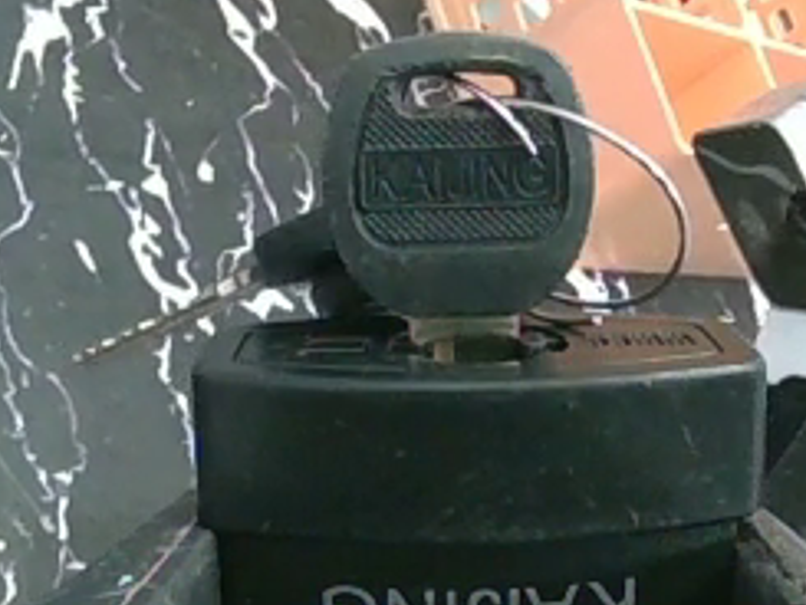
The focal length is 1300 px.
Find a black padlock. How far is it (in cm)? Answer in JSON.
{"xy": [478, 554], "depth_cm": 12.2}
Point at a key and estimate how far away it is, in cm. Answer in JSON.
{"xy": [458, 192], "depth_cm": 12.5}
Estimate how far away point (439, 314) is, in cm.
12.6
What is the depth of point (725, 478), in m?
0.125
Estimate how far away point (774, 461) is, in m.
0.202
